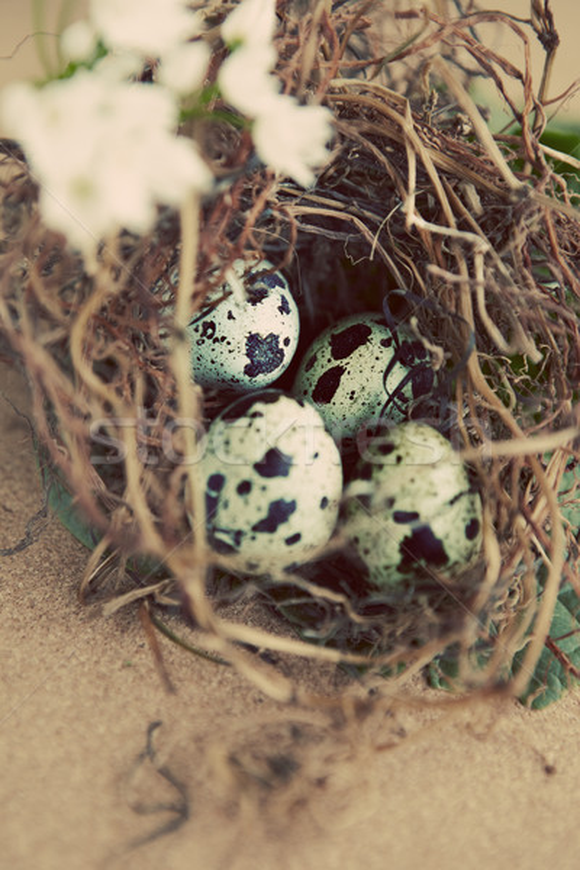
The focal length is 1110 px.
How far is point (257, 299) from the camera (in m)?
0.21
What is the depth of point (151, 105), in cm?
14.9
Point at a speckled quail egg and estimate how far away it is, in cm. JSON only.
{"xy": [270, 482], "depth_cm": 18.9}
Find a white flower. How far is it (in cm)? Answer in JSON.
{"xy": [293, 138], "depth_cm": 15.5}
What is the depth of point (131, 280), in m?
0.18
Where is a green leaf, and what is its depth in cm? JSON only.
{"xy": [71, 515], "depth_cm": 21.5}
